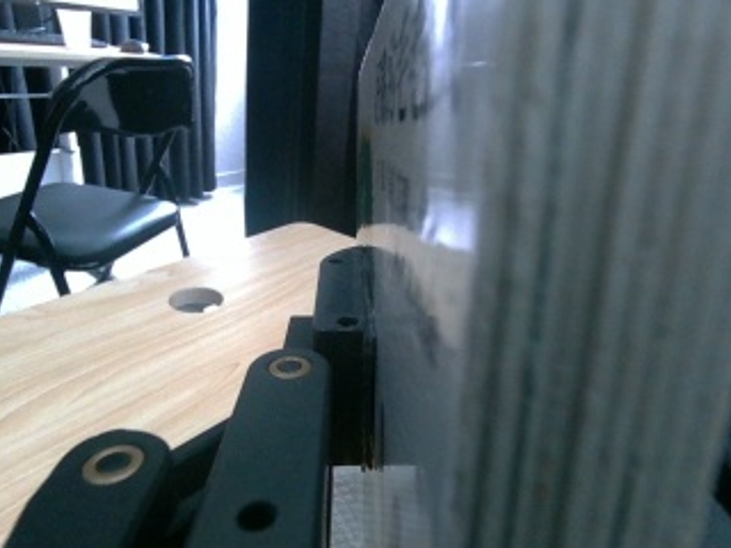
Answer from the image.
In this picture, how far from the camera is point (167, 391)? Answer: Around 34.2 cm
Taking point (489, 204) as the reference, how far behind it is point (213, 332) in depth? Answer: Around 37.4 cm
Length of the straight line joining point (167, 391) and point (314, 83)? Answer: Around 117.6 cm
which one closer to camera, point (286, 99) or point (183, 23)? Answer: Point (286, 99)
